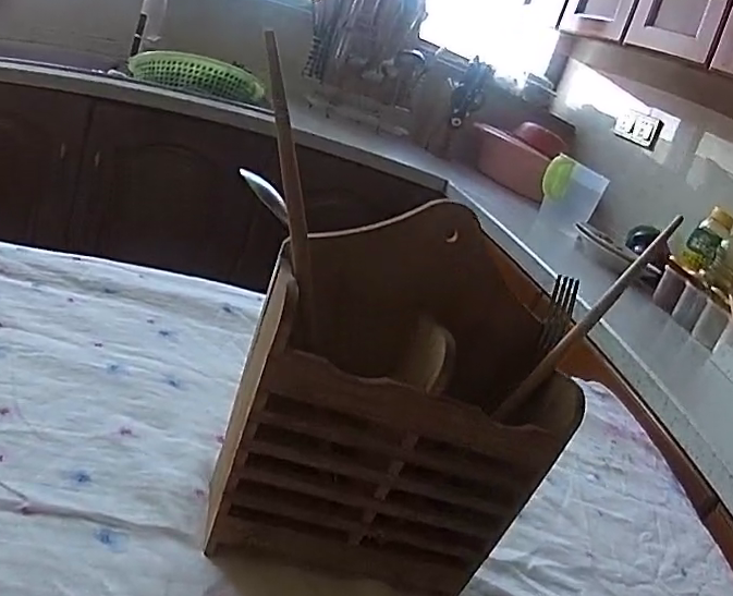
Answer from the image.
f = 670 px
> Which of point (64,83) and point (59,19) is the camera farther from?
point (59,19)
> If I drew a straight line from point (431,148) to point (59,19), how long would it be? Report lengths in m.
1.01
> Tell me which of point (344,204) and point (431,148) sits nearer to the lens.
point (344,204)
> For this image, determine the depth of point (577,185). Report lengths in m.
1.41
> distance from camera to point (366,63)? Report lengths in m.
1.60
> the camera and point (602,570) less than 0.2 m apart?
No.
